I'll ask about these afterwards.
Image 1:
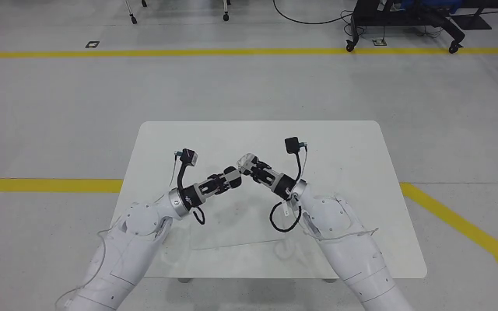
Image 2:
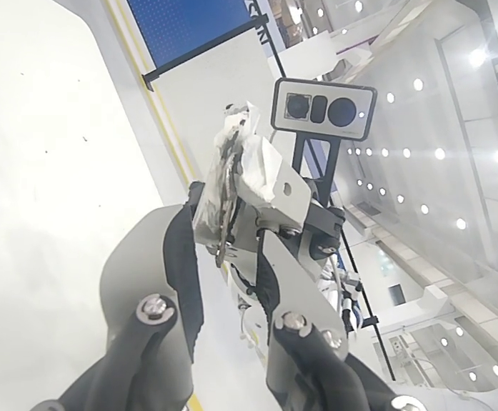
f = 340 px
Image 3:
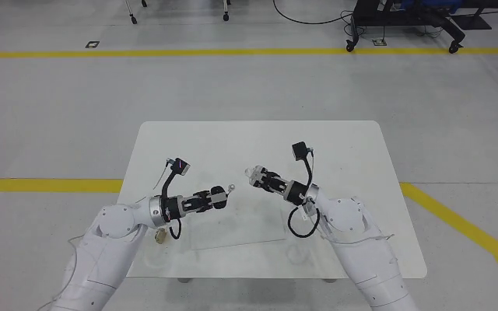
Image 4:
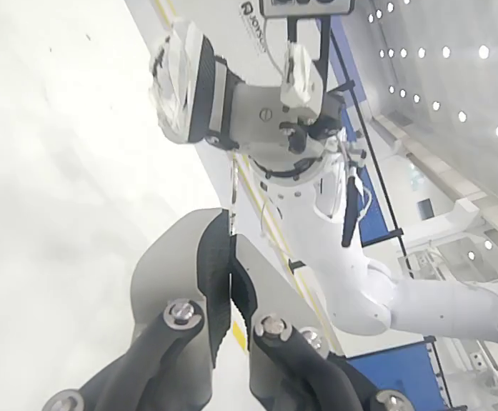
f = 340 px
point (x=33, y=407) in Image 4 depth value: 0.23 metres
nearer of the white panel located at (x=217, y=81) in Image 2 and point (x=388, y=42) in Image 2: The white panel located at (x=217, y=81) in Image 2
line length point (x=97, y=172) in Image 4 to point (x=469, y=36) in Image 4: 6.13 metres
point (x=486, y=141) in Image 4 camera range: 5.45 metres
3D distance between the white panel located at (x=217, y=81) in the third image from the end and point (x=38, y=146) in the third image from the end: 2.80 metres
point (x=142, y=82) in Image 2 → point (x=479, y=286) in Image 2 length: 5.70 metres
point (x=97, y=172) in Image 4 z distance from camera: 0.40 metres
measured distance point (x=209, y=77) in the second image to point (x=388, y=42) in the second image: 3.95 metres
